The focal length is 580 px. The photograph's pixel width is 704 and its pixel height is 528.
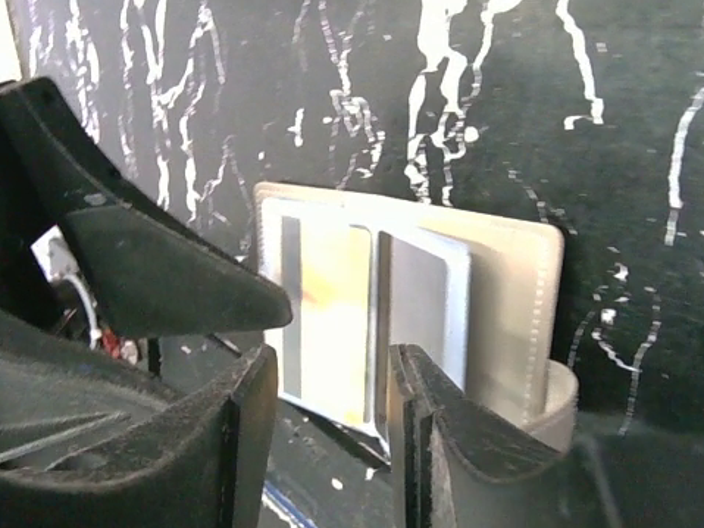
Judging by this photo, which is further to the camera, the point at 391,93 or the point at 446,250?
the point at 391,93

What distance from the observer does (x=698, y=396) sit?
0.15m

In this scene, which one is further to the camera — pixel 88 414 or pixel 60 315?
pixel 60 315

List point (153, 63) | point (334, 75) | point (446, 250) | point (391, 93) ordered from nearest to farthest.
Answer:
point (446, 250) < point (391, 93) < point (334, 75) < point (153, 63)

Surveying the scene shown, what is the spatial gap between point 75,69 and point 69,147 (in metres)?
0.27

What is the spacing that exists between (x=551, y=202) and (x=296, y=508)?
22.9 cm

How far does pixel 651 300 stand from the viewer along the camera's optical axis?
0.523 feet

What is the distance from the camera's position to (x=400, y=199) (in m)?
0.22

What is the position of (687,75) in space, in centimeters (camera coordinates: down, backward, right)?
(-4.7, -14.5, 8.4)

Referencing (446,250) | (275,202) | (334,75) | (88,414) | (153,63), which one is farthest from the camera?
(153,63)

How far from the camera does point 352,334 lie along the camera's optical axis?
0.23 meters

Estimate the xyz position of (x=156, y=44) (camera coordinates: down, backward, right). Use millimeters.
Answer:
(-125, -336, -112)

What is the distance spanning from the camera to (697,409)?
0.507 ft

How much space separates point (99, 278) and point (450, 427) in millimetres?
170

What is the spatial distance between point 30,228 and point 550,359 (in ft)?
0.59

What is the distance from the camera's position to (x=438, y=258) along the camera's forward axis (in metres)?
0.19

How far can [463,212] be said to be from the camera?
19.3 centimetres

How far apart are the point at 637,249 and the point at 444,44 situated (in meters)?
0.09

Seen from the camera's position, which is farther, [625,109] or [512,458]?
[625,109]

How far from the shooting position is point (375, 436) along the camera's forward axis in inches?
9.57

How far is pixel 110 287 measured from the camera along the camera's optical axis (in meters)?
0.22

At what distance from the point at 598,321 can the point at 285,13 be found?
179mm

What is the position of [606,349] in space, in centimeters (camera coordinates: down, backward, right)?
(2.6, -17.1, 7.7)
